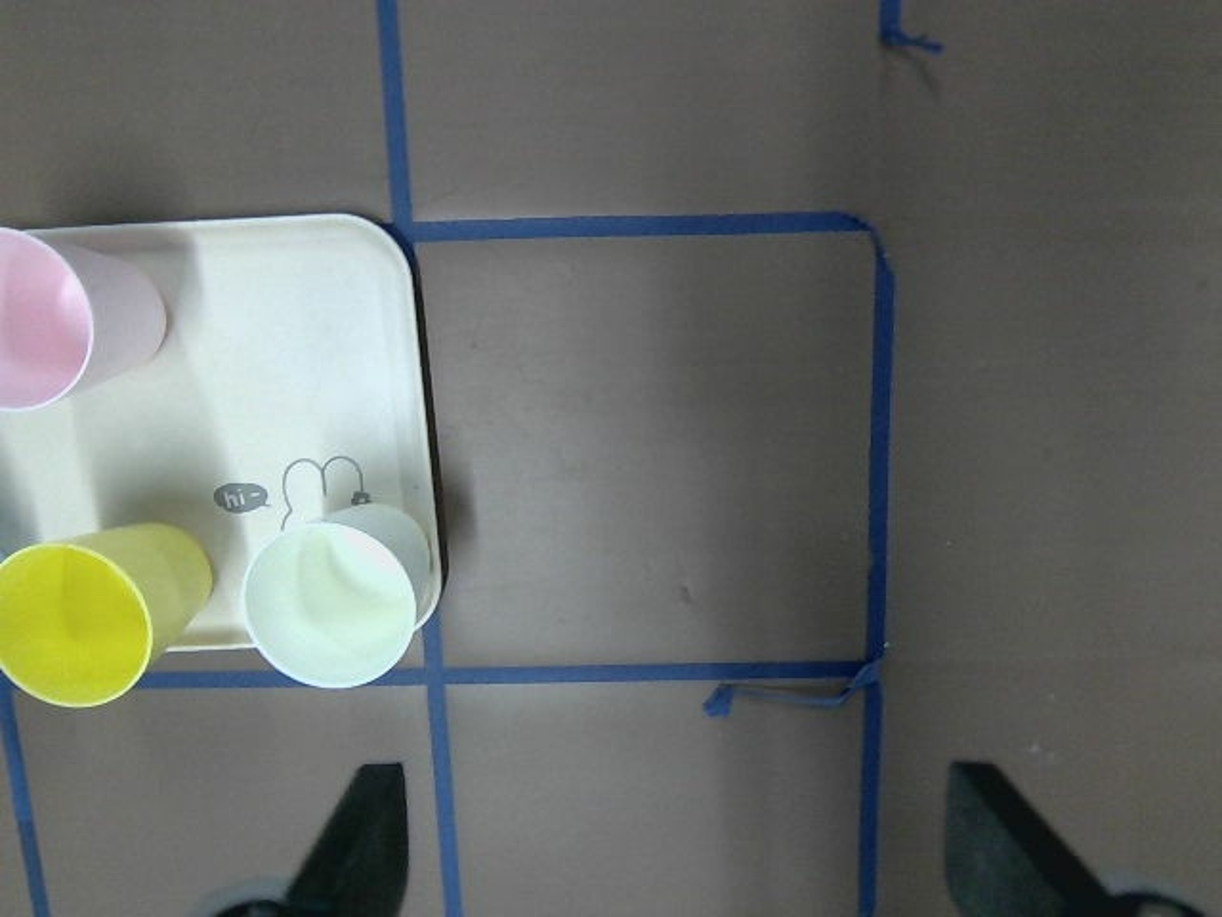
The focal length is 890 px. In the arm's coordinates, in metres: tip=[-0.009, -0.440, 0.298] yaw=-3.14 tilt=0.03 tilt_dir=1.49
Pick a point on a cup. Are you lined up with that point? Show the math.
Cup: pixel (96, 606)
Going straight down, the gripper lands at: (644, 487)
Error right in the image ≈ -0.281 m
Error up in the image ≈ -0.051 m
Image right, in the arm's axes = (cos(yaw), sin(yaw)) = (cos(-3.14), sin(-3.14)) = (-1.000, -0.002)
Image up, in the arm's axes = (-sin(yaw), cos(yaw)) = (0.002, -1.000)
Move = error right × image right + error up × image up = -0.281 × (-1.000, -0.002) + (-0.051) × (0.002, -1.000) = (0.281, 0.052) m
Target = tip + move = (-0.009, -0.440) + (0.281, 0.052) = (0.272, -0.388) m
Length of the move = √(0.281² + 0.052²) = 0.286 m
Lined up (within 0.02 m)? 0.286 ≥ 0.02, so no
